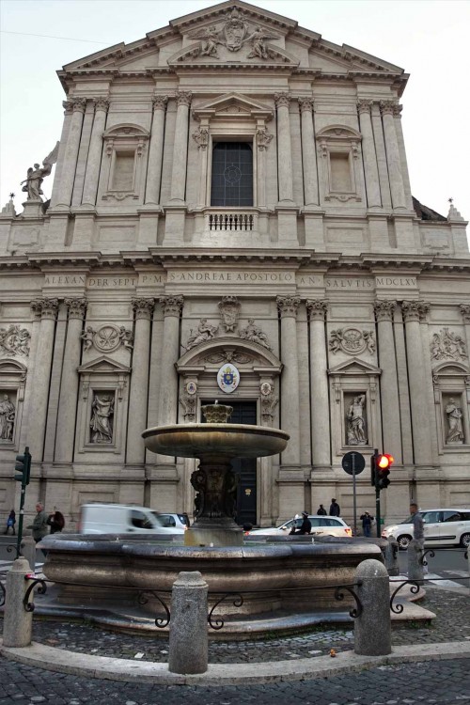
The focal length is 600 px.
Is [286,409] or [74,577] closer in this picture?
[74,577]

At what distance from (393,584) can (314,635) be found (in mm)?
3786

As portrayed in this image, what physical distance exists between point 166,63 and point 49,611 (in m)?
23.7

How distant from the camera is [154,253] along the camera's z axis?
850 inches

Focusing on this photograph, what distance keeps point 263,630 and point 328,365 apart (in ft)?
50.9

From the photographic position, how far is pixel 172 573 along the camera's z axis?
6930 mm

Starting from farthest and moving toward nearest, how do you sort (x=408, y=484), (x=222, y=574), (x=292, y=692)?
(x=408, y=484) > (x=222, y=574) > (x=292, y=692)

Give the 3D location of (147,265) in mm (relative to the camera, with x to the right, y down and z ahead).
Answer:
(-3277, -3242, 22219)

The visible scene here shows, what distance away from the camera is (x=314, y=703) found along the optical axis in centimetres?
464

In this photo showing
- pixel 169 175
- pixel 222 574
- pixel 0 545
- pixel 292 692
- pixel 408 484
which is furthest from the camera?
pixel 169 175

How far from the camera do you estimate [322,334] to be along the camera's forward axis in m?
21.8

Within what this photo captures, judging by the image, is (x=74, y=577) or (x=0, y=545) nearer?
(x=74, y=577)

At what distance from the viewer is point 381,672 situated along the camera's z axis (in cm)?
542

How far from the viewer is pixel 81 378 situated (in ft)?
70.8

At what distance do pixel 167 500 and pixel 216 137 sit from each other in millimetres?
14896

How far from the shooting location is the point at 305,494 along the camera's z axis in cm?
1998

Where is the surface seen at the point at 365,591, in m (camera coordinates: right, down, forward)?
(1.26, 2.32, 5.77)

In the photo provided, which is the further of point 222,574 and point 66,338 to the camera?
point 66,338

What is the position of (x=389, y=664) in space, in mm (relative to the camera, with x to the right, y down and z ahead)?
(1463, 2949, 5641)

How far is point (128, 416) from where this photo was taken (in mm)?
21047

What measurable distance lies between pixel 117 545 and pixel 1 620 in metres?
1.64

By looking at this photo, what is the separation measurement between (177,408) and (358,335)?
284 inches

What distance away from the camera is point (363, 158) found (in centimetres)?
2453
